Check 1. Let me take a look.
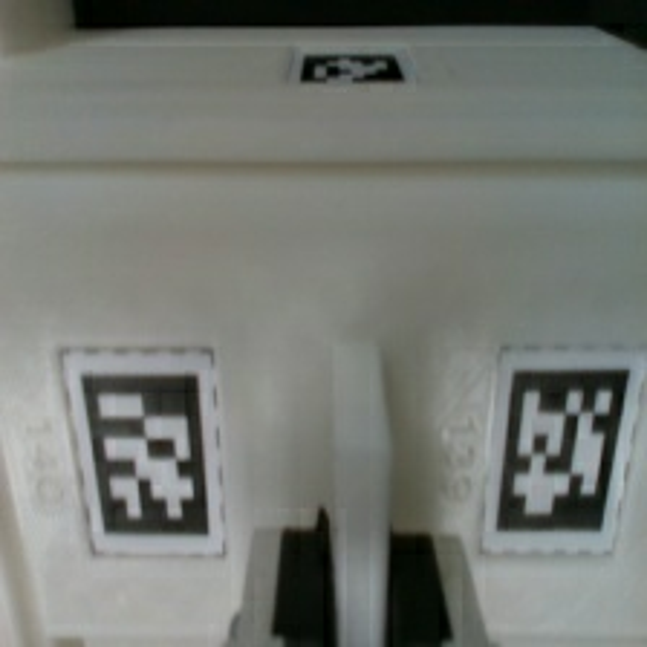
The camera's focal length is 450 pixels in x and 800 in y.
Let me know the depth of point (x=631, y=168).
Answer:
7.2 centimeters.
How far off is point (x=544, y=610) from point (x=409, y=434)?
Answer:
4.5 centimeters.
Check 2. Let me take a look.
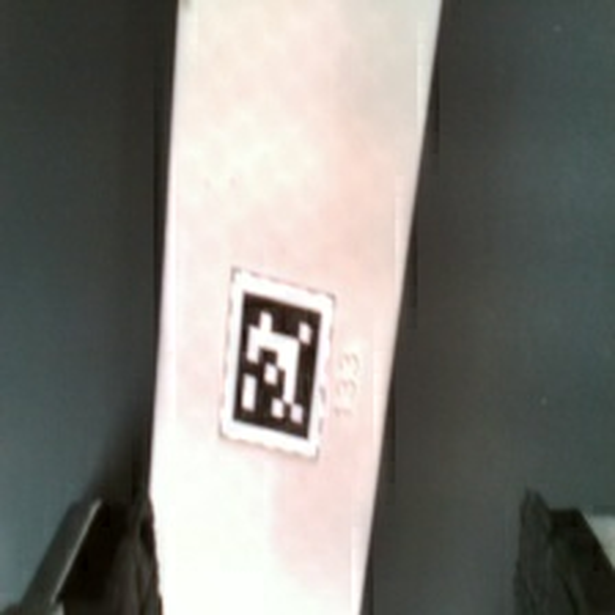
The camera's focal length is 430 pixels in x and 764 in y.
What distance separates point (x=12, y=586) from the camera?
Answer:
14.9 centimeters.
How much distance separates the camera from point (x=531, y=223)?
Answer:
13.8 centimeters.
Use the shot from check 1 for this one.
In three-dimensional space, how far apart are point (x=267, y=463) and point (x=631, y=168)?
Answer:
6.4 centimeters.
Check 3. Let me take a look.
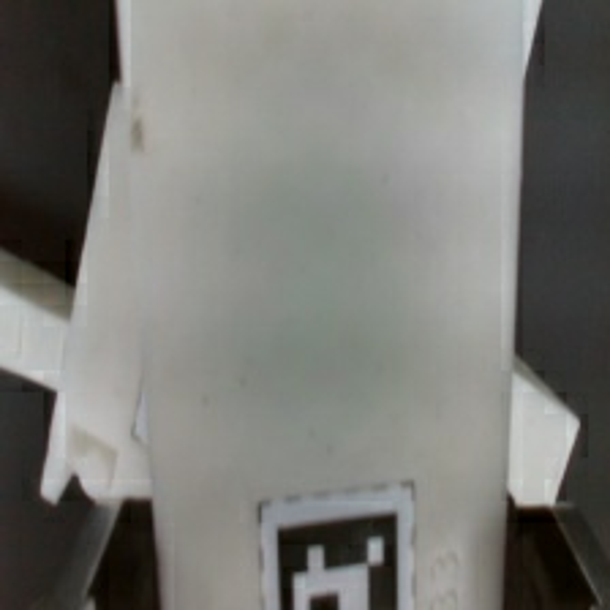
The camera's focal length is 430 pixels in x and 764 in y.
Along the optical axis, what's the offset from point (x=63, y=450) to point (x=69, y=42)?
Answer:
10.4 centimeters.
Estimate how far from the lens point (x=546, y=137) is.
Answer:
23.4 centimeters.
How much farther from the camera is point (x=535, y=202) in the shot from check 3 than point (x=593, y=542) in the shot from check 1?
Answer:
14.7 centimeters.
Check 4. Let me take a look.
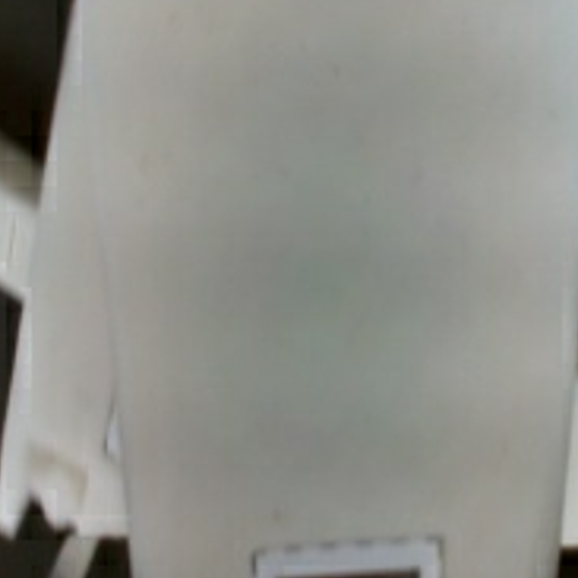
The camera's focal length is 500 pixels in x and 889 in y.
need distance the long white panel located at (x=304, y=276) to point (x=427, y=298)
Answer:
1.7 centimeters.
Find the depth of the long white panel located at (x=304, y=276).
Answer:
6.8 centimeters.
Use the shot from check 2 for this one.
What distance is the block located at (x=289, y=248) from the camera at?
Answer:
10.9 centimeters.
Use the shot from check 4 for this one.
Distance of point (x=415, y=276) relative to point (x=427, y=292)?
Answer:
0.2 centimeters.
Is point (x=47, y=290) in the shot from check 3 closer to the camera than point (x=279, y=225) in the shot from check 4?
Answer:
No.
